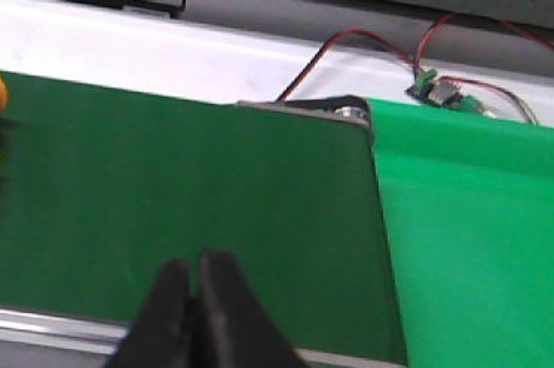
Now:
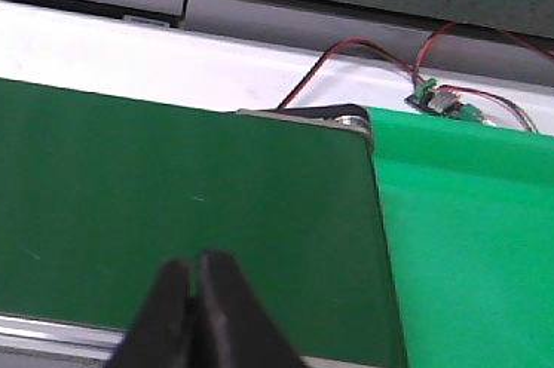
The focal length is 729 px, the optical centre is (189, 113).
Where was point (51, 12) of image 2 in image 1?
[50, 2]
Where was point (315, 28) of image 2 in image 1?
[316, 19]
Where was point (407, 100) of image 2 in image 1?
[408, 91]
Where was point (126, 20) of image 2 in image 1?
[126, 10]
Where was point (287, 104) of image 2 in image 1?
[287, 96]
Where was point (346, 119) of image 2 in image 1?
[346, 111]
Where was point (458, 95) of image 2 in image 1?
[458, 86]
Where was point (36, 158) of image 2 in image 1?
[36, 151]
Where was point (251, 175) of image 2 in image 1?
[252, 169]
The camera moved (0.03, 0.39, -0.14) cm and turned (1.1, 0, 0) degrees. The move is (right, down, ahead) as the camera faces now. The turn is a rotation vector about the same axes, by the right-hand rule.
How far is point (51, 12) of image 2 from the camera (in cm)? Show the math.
Same point in image 1: (50, 2)
Lens distortion: small
With the camera's turn undone = (50, 2) rotated by (-1.1, 0, 0) degrees = (50, 16)
Shift in y = 16 - 12 = 4 px, too small to triangulate
Depth ≈ 58.3 cm
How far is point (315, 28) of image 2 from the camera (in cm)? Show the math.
Same point in image 1: (316, 19)
Lens distortion: small
With the camera's turn undone = (316, 19) rotated by (-1.1, 0, 0) degrees = (316, 33)
Shift in y = 33 - 28 = 5 px, too small to triangulate
Depth ≈ 58.5 cm
